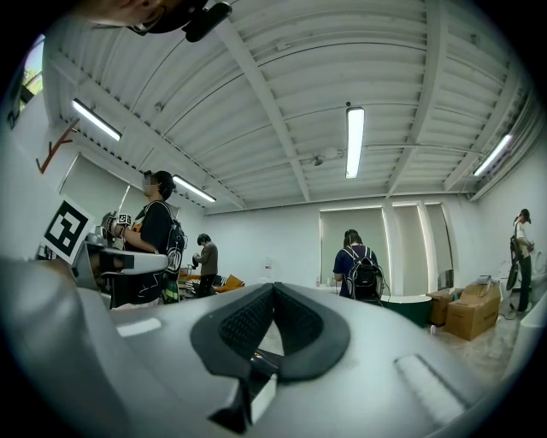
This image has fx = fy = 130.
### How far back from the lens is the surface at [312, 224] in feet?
10.1 ft.

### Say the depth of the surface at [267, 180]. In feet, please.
9.0 ft.

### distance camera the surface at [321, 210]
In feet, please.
10.3 ft.

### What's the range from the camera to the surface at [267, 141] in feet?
5.9 ft.

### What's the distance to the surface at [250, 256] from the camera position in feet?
11.0 ft.

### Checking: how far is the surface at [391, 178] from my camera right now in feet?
6.8 ft.

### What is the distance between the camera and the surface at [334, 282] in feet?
7.8 ft.

